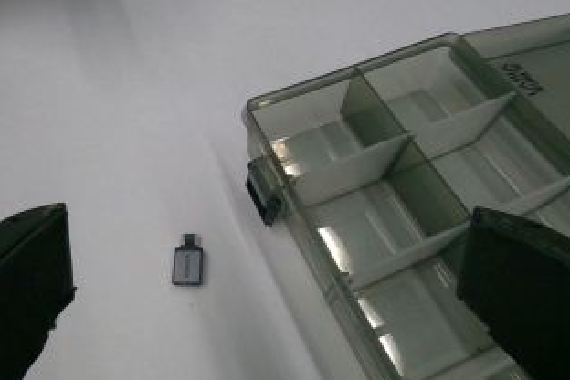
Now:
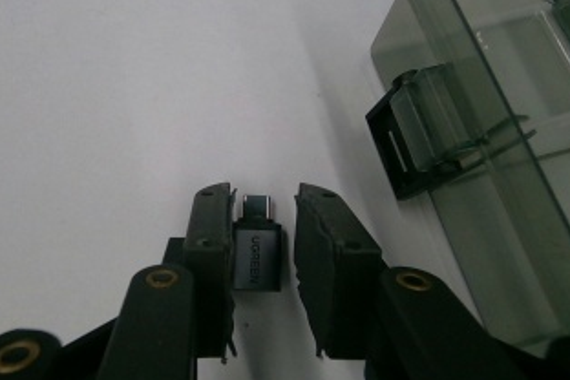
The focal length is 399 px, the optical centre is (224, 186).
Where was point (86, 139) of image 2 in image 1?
[94, 218]
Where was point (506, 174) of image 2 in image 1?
[291, 200]
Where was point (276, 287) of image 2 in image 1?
[200, 282]
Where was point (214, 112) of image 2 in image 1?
[165, 194]
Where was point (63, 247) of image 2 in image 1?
[85, 279]
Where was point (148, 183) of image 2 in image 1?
[131, 237]
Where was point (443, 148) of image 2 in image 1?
[269, 194]
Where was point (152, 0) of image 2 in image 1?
[124, 137]
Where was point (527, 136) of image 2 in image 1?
[293, 182]
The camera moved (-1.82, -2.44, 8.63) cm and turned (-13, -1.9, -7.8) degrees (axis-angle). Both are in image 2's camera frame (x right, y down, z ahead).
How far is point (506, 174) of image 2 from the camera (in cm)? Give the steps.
Match in image 1: (291, 200)
Lens distortion: small
With the camera's turn undone = (291, 200) rotated by (13, 1.9, 7.8) degrees = (310, 119)
Disparity in x = 310 − 506 = -196 px
Pixels from centre = 310 − 224 = 86 px
Depth = (focal length × move right − pixels from centre × move ahead) ÷ disparity = (399 × (-1.82) − 86 × 8.63) ÷ (-196) = (-726.18 − 742.18) ÷ (-196) = -1468.36 ÷ (-196) = 7.5 cm
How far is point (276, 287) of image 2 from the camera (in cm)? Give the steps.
Match in image 1: (200, 282)
Lens distortion: small
With the camera's turn undone = (200, 282) rotated by (13, 1.9, 7.8) degrees = (207, 187)
Disparity in y = 187 − 287 = -100 px
Pixels from centre = 187 − 186 = 1 px
Depth = (focal length × move down − pixels from centre × move ahead) ÷ disparity = (399 × (-2.44) − 1 × 8.63) ÷ (-100) = (-973.56 − 8.63) ÷ (-100) = -982.19 ÷ (-100) = 9.8 cm
